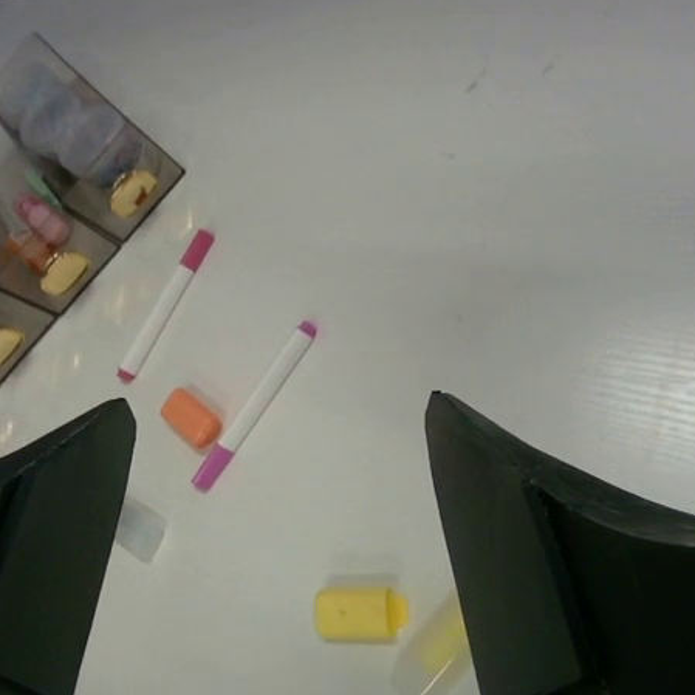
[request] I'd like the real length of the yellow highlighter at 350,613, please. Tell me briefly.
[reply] Somewhere around 5 cm.
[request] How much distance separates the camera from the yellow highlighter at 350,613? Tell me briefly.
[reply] Depth: 29 cm.
